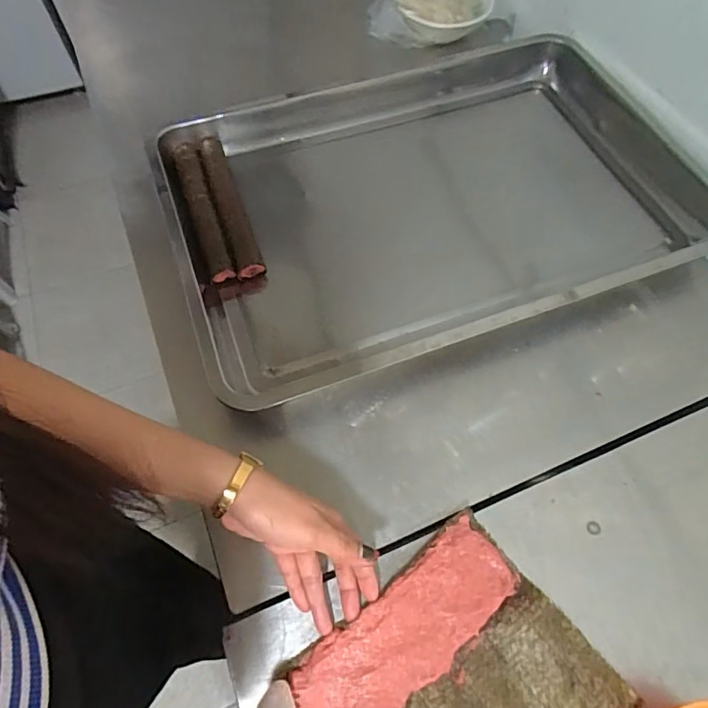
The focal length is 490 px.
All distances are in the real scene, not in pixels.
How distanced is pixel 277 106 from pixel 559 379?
0.463 m

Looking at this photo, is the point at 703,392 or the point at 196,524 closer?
the point at 703,392

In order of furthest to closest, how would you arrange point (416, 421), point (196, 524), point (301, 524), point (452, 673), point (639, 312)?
1. point (196, 524)
2. point (639, 312)
3. point (416, 421)
4. point (452, 673)
5. point (301, 524)

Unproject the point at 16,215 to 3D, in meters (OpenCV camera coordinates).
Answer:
(-1.114, -0.457, 1.587)

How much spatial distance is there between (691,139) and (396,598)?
568 millimetres

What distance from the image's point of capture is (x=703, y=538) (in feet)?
1.412

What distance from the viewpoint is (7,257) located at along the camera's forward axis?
5.098ft

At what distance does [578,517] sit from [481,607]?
11.8cm

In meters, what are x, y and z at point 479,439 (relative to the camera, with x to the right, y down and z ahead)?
(0.118, 0.080, 0.469)

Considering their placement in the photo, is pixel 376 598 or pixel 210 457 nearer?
pixel 210 457

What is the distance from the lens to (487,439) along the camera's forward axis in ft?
1.541

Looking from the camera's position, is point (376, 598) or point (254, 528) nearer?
point (254, 528)

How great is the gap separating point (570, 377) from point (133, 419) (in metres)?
0.411

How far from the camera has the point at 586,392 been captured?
49.8 centimetres

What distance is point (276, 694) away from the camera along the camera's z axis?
0.348m

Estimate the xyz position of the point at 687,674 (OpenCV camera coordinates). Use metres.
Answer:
(0.255, 0.246, 0.390)

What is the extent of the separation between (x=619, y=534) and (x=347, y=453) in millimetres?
242

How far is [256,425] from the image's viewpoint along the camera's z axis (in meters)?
0.483

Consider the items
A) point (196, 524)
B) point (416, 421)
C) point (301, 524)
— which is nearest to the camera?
point (301, 524)

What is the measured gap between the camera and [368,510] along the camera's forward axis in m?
0.438

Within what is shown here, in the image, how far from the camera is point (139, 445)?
32.9 centimetres

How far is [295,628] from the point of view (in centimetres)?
38.9
